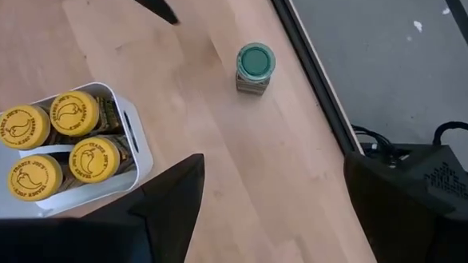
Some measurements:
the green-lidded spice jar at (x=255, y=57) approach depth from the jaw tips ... 21 centimeters
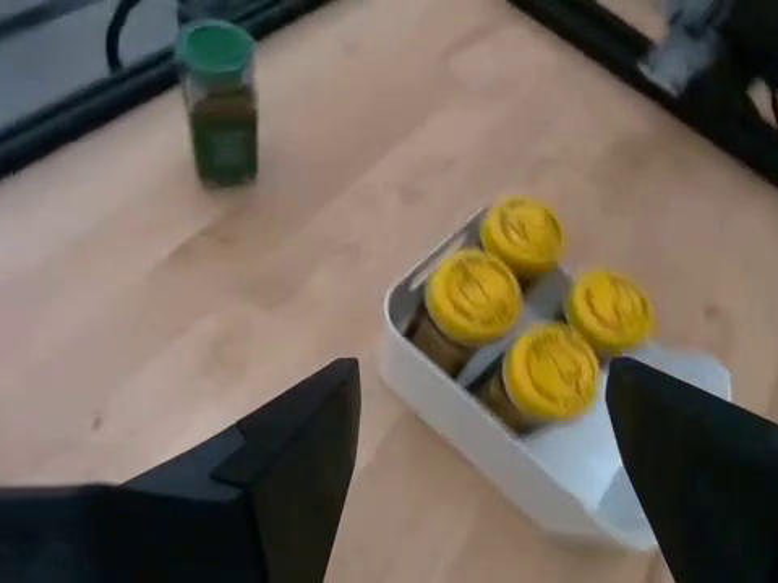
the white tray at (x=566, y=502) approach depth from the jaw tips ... 12 centimeters
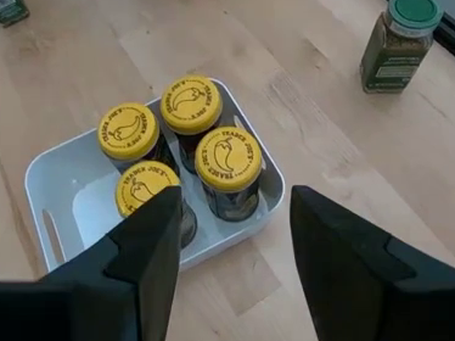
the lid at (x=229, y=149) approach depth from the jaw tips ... 18 centimeters
